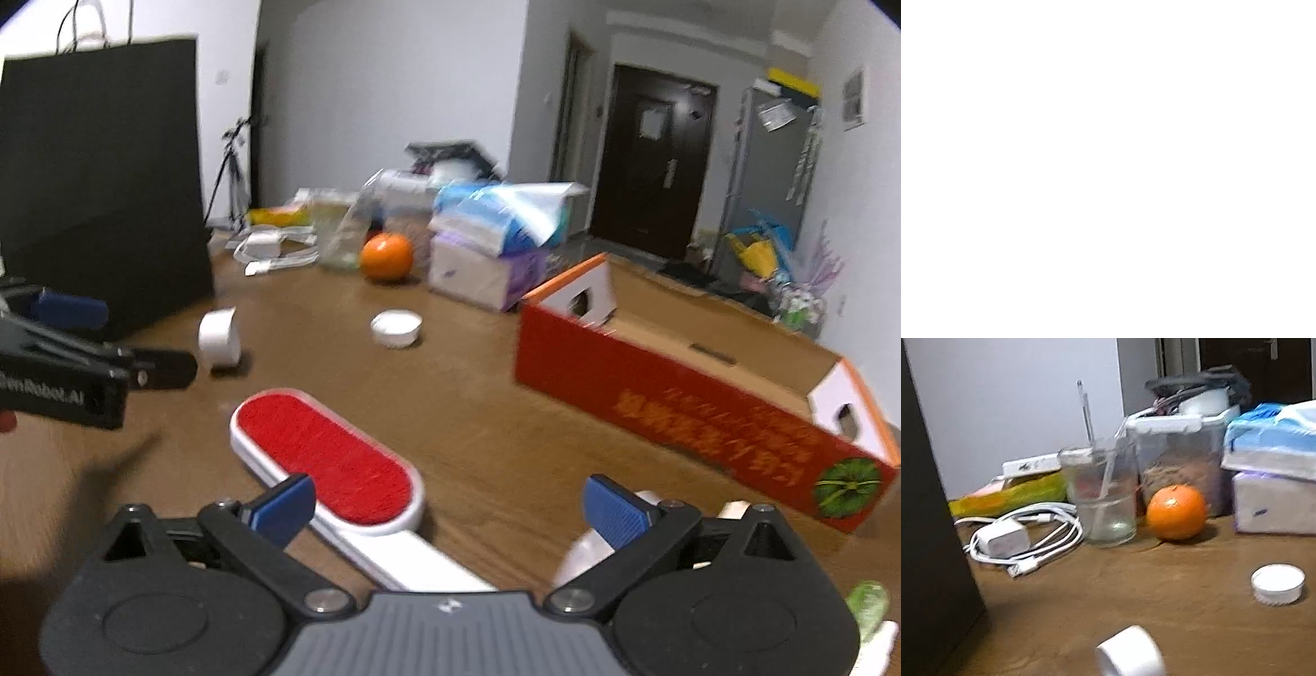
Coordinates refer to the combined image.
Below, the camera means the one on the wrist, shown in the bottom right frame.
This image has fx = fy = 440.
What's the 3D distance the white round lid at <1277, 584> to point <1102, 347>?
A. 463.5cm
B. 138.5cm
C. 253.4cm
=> C.
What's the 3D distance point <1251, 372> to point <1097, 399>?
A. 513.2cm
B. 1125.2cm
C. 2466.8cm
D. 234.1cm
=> D.
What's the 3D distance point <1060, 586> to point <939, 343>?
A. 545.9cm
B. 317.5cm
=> B.
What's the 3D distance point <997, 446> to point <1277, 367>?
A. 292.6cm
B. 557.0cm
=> A.
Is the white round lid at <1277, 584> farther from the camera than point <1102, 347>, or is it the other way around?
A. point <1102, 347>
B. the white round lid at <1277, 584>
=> A.
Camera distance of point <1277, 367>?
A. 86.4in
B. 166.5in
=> B.
